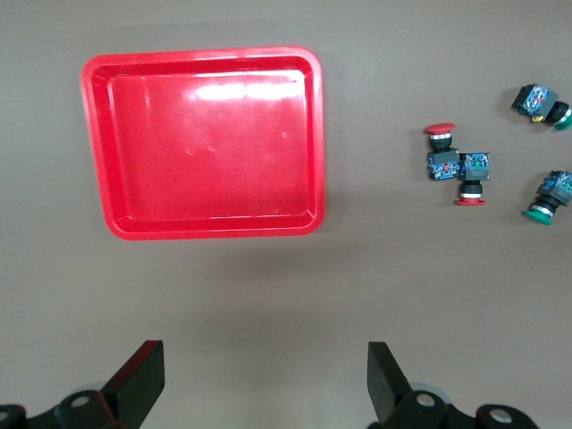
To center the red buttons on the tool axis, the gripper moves 23 centimetres to the right and 13 centimetres up.
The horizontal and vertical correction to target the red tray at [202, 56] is 11 centimetres to the left and 25 centimetres up.
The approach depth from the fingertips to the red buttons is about 34 centimetres.
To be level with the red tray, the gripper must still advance 32 centimetres.
